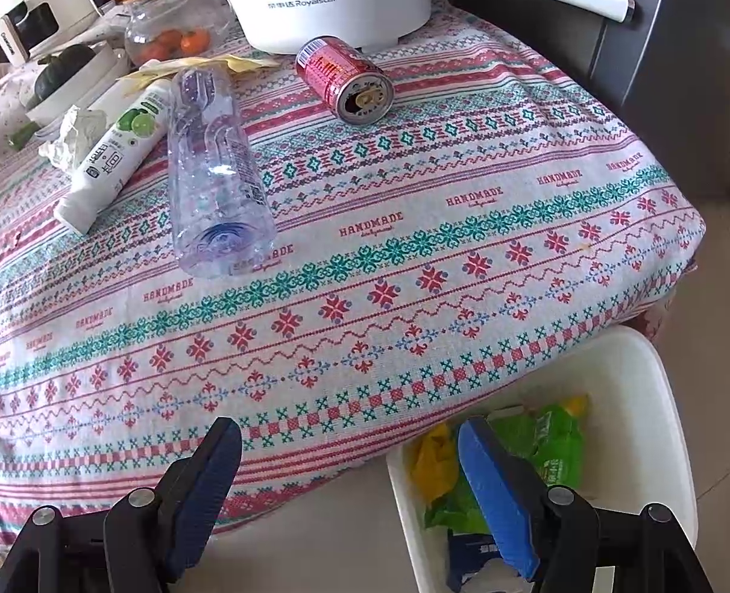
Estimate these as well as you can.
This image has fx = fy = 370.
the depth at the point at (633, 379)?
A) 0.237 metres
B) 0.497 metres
A
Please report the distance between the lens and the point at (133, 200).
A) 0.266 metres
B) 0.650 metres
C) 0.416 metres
A
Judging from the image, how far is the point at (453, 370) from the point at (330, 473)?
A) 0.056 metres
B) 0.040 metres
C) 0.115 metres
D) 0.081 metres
D
